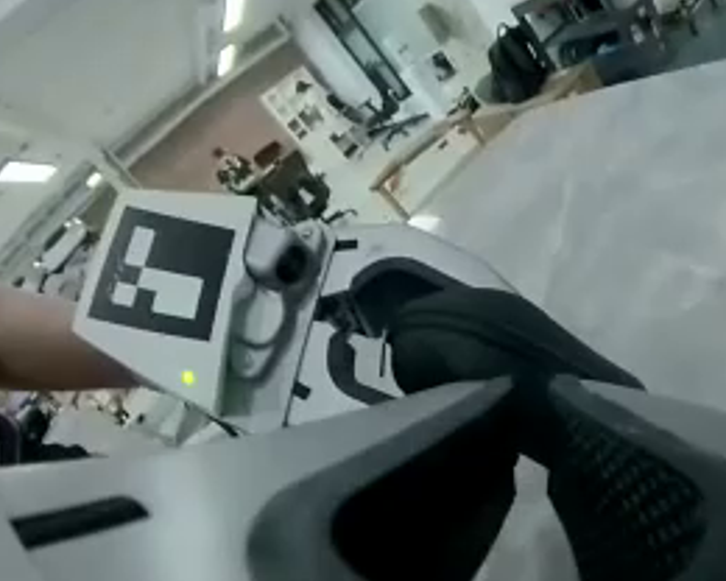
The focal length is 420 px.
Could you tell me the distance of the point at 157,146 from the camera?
5053 millimetres

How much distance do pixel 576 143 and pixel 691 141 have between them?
0.178 meters

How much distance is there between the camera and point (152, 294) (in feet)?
0.602

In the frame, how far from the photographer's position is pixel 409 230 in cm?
22.3

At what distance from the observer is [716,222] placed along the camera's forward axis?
244mm

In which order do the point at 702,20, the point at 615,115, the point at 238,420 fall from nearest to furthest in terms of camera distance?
the point at 238,420
the point at 615,115
the point at 702,20

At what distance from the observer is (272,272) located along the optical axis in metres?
0.195

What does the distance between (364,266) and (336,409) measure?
6.8cm

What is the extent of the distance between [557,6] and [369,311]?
285.5cm

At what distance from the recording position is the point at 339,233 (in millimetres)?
228

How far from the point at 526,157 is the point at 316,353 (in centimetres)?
47.7

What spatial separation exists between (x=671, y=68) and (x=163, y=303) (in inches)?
94.53

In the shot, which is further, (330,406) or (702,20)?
(702,20)

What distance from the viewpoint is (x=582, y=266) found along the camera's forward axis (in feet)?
1.117

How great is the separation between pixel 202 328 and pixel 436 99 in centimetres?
505.6

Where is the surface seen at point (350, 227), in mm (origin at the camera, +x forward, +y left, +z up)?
(229, 7, 32)

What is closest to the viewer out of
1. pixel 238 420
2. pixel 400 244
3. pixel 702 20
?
pixel 238 420

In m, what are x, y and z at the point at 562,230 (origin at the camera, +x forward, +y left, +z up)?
(0.390, -0.197, 0.055)

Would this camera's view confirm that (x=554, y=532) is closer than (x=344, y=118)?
Yes

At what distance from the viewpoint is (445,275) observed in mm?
212

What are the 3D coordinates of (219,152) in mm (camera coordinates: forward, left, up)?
(5210, 1811, 1578)

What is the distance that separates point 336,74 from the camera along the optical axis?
472.0 centimetres

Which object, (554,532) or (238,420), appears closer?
(238,420)
